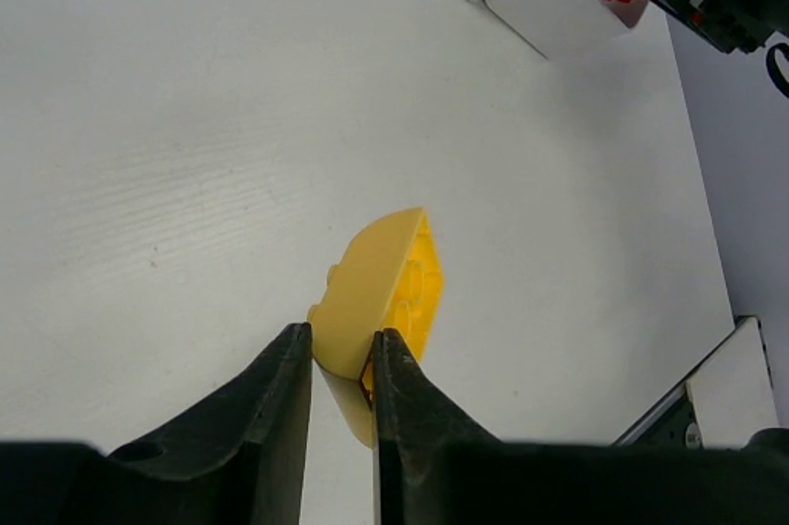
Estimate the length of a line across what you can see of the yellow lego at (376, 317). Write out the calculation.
Physical size: about 3.2 cm
Edges: (325, 292), (426, 342)
Apparent size = sqrt((426 - 325)^2 + (342 - 292)^2) = 113 px
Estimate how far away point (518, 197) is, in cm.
45.7
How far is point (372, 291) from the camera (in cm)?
15.3
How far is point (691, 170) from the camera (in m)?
0.63
